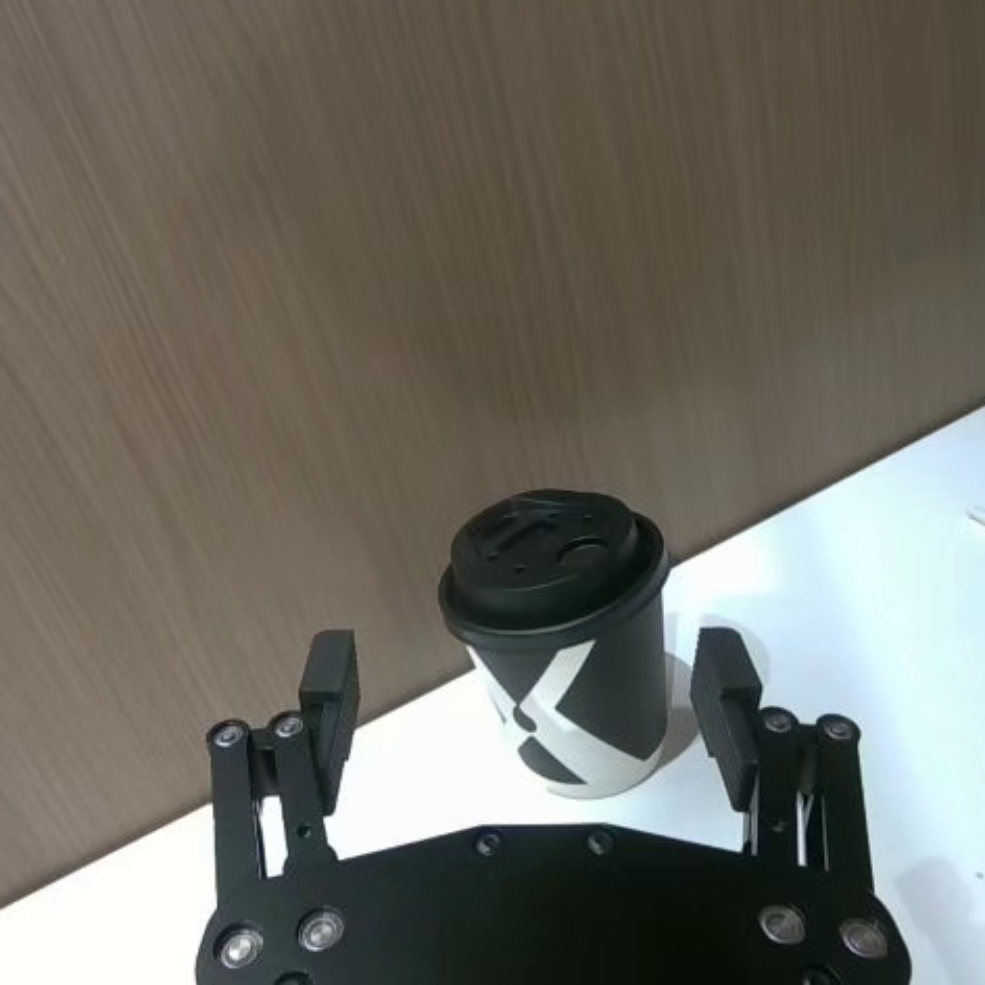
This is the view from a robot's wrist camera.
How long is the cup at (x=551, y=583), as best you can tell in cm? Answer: ~12.3 cm
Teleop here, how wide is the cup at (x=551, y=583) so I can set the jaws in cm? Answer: ~7.5 cm
